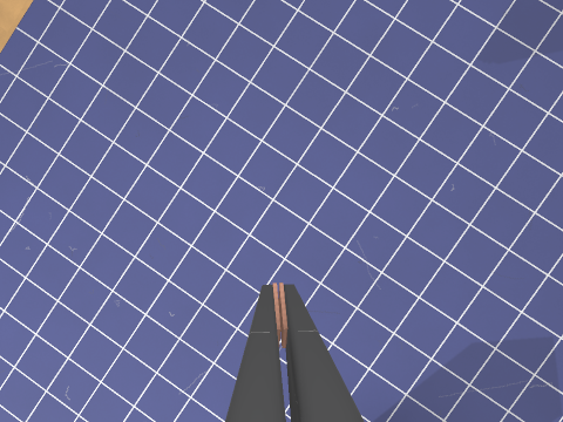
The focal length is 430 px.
The camera is separated from the point at 458,31 by 20.7 cm.
The depth of the point at 492,265 is 20.6 cm.
The distance between the lens and the point at 472,365 is 20.6 cm.
The point at 128,56 lies at roughly 21.0 cm from the camera.
The depth of the point at 14,83 is 21.1 cm.
The segment joining the point at 109,220 and the point at 472,365 has a length of 18.7 cm.
The point at 458,31 lies at a distance from the point at 14,83 of about 22.0 cm.
